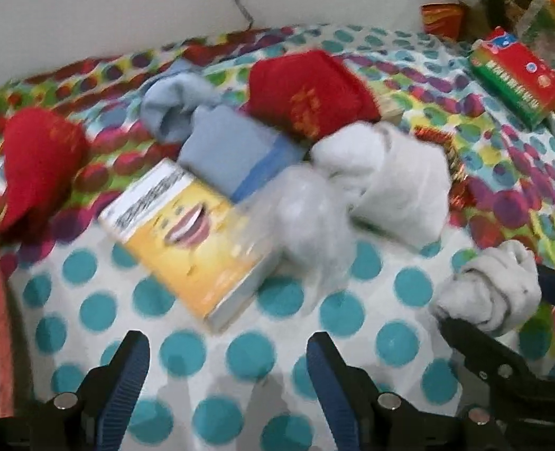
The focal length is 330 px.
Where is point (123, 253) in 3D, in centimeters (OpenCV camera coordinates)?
(-9.0, 1.6, 17.6)

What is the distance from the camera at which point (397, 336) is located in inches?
6.08

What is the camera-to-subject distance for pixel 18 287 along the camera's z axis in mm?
159

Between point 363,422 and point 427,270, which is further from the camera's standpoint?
point 427,270

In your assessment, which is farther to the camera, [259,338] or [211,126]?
[211,126]

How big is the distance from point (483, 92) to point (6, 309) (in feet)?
1.487

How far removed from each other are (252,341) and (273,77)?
16.7 centimetres

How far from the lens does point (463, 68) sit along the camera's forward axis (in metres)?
0.316

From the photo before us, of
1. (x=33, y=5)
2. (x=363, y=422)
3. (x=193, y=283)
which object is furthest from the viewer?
(x=33, y=5)

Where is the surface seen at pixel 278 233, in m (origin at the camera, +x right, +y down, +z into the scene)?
(0.000, 0.003, 0.139)

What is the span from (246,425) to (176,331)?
5.9 cm

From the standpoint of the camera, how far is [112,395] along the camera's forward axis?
7.0cm

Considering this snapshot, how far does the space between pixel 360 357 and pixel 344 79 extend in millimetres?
151

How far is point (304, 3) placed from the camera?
0.308 meters

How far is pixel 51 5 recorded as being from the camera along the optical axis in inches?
8.26

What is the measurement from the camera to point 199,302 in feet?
0.431

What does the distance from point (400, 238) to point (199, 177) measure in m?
0.119

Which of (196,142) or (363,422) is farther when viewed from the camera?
(196,142)

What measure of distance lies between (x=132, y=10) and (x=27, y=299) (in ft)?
0.947

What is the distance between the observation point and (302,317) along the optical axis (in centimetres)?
15.9

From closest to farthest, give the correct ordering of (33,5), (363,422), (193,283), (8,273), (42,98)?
(363,422)
(193,283)
(8,273)
(33,5)
(42,98)

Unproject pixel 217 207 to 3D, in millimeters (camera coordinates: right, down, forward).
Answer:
(-29, -9, 158)

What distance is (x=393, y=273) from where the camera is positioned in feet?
0.571
